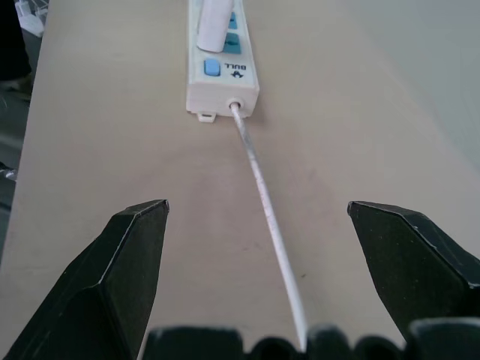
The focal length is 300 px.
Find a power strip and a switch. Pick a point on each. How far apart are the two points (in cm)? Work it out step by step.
Power strip: pixel (222, 78), depth ≈ 22.9 cm
Switch: pixel (211, 64), depth ≈ 23.4 cm
Gap across the image ≈ 1.6 cm
Depth gap = 23.4 − 22.9 = 0.5 cm
Total distance = √(gap across the image² + depth gap²) = √(1.6² + 0.5²) = 1.7 cm
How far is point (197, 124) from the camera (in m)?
0.249
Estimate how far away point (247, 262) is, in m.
0.186
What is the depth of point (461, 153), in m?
0.318
